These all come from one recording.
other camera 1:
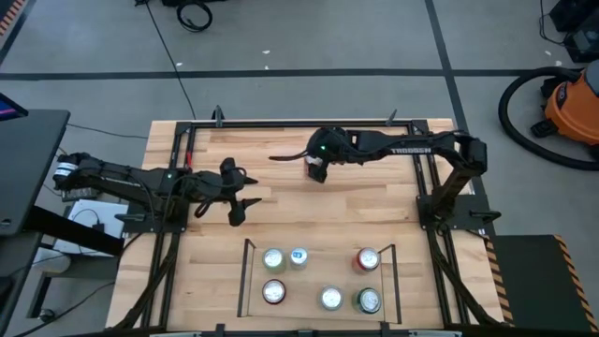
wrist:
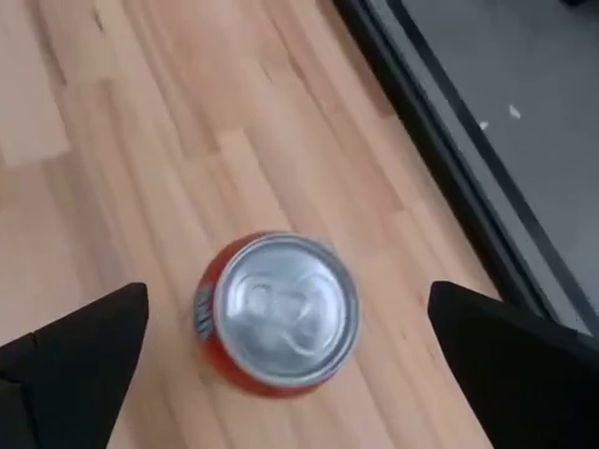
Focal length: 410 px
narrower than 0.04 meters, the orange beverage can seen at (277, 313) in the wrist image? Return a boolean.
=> false
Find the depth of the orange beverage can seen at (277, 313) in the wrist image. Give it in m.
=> 0.142 meters
